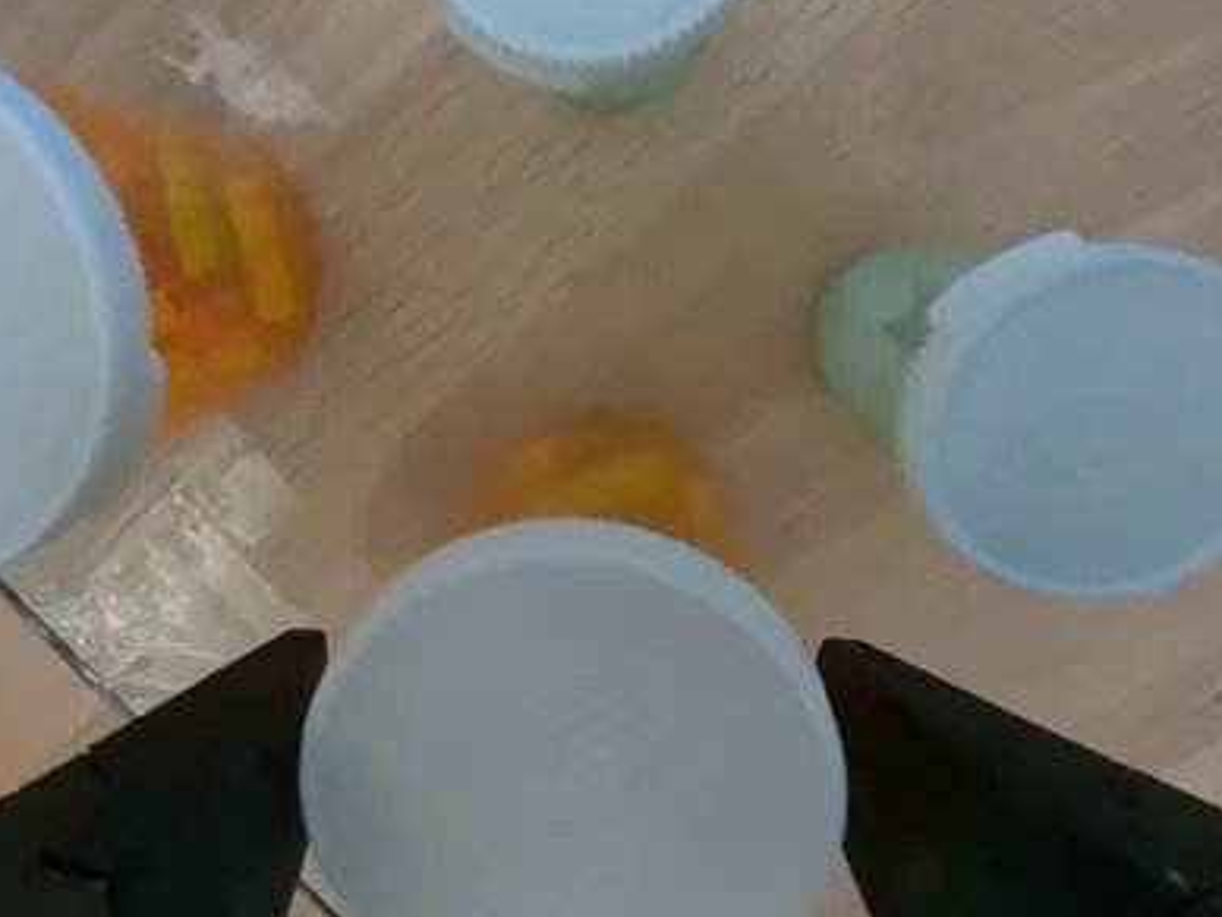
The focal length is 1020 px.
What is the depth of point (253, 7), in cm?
12.9
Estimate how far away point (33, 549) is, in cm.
8.3
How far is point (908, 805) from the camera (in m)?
0.085
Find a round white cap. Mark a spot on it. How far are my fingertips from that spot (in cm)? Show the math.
Where the fingertips would meet: at (576, 689), depth: about 11.0 cm
Round white cap: at (574, 770), depth: about 8.2 cm
Forward = object depth - fingertip depth = 8.2 - 11.0 = -2.8 cm
Right of the fingertips: about -0.3 cm
Down from the fingertips: about 0.2 cm
Distance = sqrt(forward^2 + right^2 + down^2) = sqrt((-2.8)^2 + (-0.3)^2 + 0.2^2) = 2.8 cm
